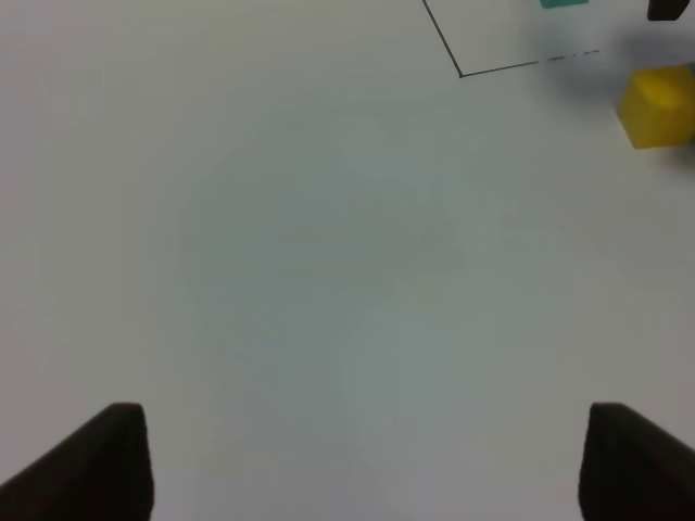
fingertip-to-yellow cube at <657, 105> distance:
16.8 inches
